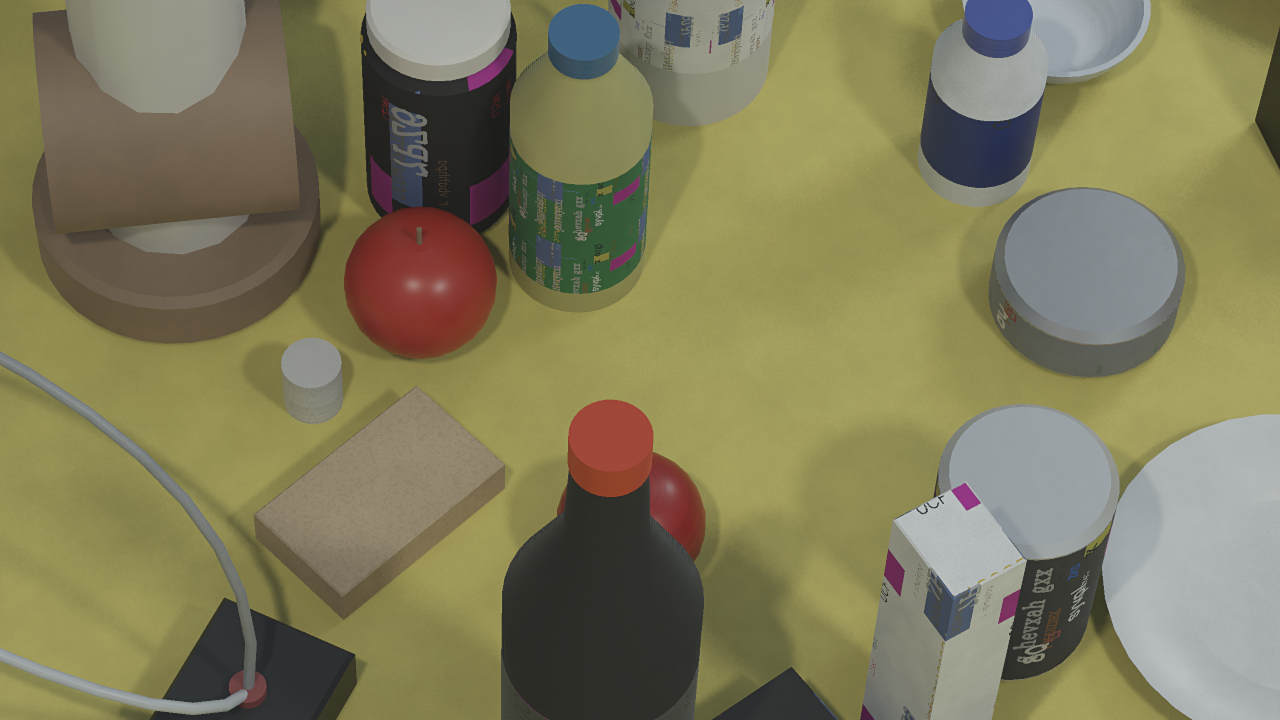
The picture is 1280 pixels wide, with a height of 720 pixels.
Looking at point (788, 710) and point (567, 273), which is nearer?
point (788, 710)

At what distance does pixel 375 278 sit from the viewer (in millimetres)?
1752

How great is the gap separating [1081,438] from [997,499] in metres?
0.05

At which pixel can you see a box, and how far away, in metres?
(379, 502), 1.728 metres

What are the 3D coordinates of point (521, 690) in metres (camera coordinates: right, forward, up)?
(-0.045, 1.529, -0.125)

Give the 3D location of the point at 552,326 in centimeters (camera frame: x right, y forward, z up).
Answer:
(-3.9, 180.6, 1.5)

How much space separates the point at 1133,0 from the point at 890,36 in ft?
0.38

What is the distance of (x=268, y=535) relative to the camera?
1.73m

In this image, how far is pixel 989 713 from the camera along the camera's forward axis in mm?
1642

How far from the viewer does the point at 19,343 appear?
5.880ft

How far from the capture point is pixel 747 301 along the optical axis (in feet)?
5.96

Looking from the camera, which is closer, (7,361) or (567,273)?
(7,361)

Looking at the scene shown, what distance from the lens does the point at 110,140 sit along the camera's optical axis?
67.11 inches

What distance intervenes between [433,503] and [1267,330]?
15.27 inches

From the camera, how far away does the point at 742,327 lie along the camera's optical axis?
1809mm

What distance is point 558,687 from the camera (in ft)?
4.93

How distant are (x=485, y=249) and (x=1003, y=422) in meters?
0.26

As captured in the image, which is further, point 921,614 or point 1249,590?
point 1249,590
